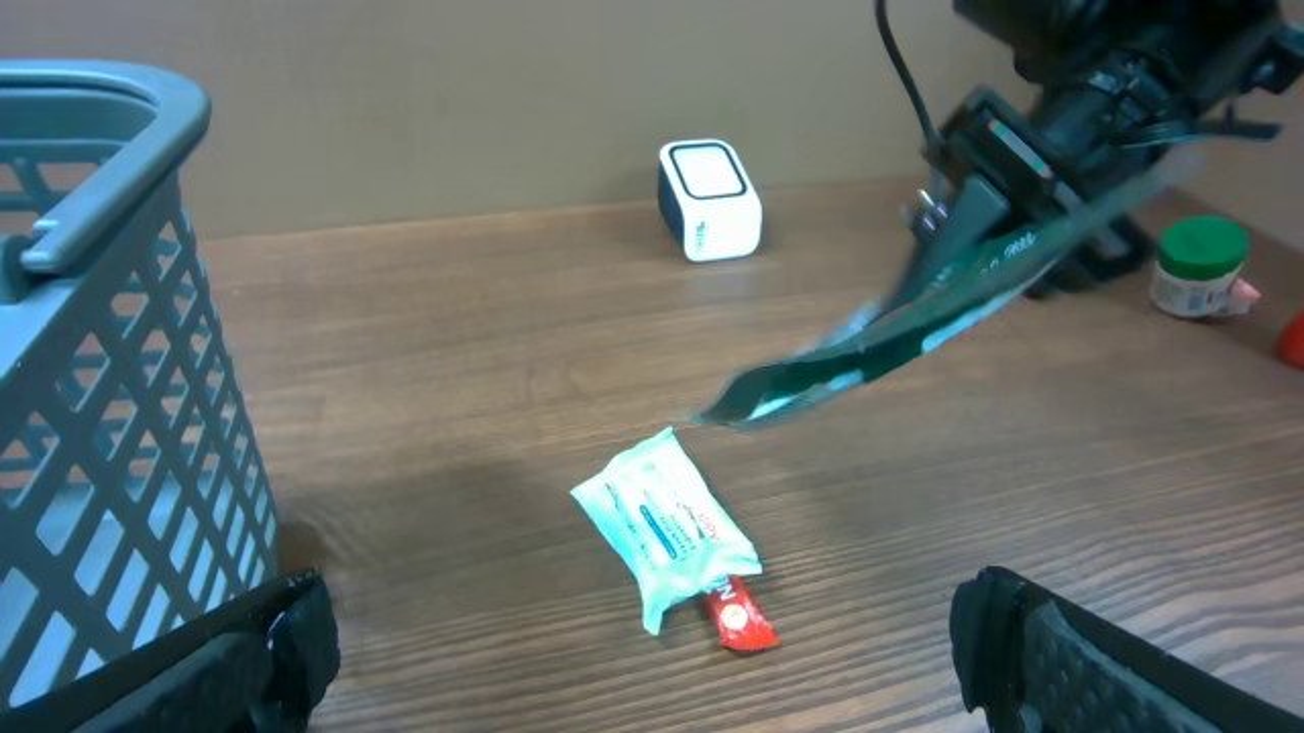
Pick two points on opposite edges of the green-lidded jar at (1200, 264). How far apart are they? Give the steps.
True span ≈ 10.4 cm
Endpoints: (1190, 316), (1210, 217)
Apparent span = √((1210 - 1190)² + (316 - 217)²) = 101 px
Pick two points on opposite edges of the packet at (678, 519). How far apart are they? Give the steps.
True span ≈ 6.8 cm
Endpoints: (620, 555), (714, 498)
Apparent span = √((714 - 620)² + (555 - 498)²) = 110 px
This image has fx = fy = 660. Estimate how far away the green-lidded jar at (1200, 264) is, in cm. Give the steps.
Distance = focal length × true span / apparent span = 660 × 10.4 / 101 = 68.0 cm
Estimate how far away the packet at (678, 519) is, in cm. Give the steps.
Distance = focal length × true span / apparent span = 660 × 6.8 / 110 = 40.8 cm
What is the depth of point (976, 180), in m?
0.275
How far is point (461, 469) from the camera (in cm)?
47.8
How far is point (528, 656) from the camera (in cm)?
37.7
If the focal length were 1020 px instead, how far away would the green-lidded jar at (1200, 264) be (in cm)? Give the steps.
Distance = focal length × true span / apparent span = 1020 × 10.4 / 101 = 105.0 cm
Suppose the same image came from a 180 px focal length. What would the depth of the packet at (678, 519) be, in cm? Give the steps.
Distance = focal length × true span / apparent span = 180 × 6.8 / 110 = 11.1 cm
